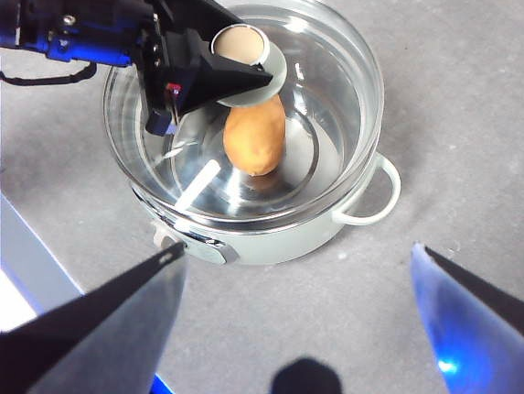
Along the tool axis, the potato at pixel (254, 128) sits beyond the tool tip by 27.6 cm.
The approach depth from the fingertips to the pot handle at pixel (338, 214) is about 20.3 cm.
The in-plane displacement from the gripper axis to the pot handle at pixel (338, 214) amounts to 3.4 cm right and 9.0 cm down.
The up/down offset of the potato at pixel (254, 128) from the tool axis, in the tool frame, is 3.3 cm down.
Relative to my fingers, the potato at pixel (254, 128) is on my left.
